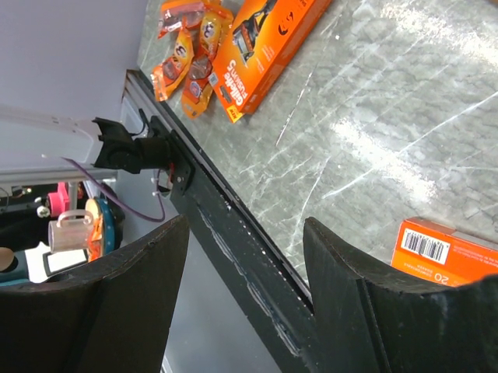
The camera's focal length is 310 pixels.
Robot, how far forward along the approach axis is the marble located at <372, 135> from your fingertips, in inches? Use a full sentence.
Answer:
The fingertips would draw level with the marble located at <372, 135> after a forward move of 5.9 in.
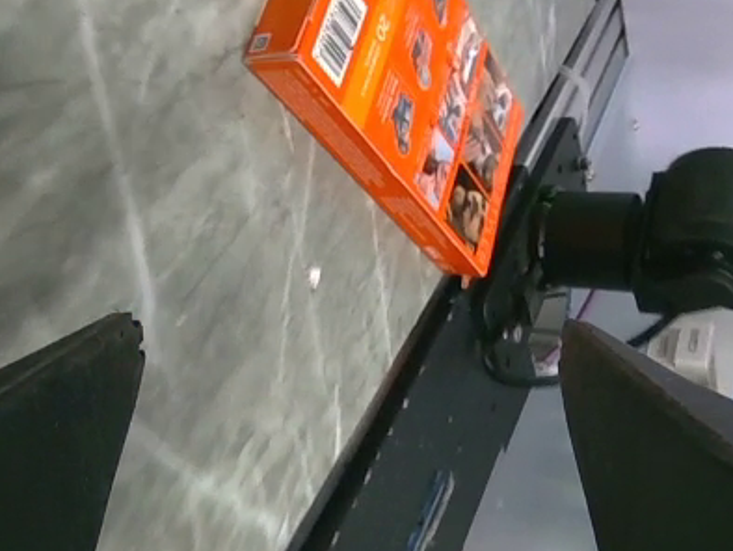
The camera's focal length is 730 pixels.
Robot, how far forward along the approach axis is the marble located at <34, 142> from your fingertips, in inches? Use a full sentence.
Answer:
The fingertips would draw level with the marble located at <34, 142> after a forward move of 2.1 in.
